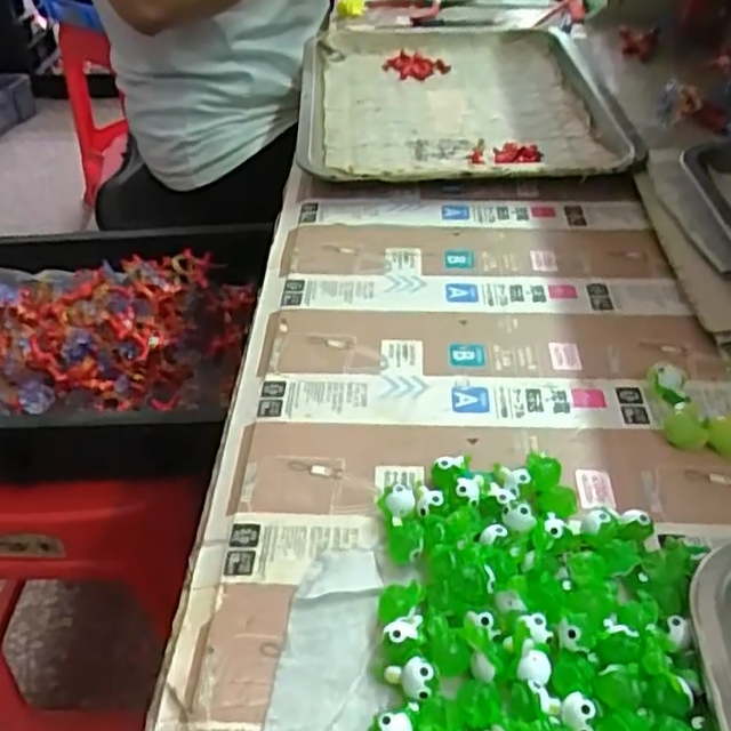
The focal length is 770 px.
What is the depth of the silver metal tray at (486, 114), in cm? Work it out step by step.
Endpoints: (297, 141), (634, 144)
Physical span ≈ 28.8 cm
Apparent span = √((634 − 297)² + (144 − 141)²) = 337 px
Distance from the camera = focal length × physical span / apparent span = 770 × 28.8 / 337 = 65.8 cm
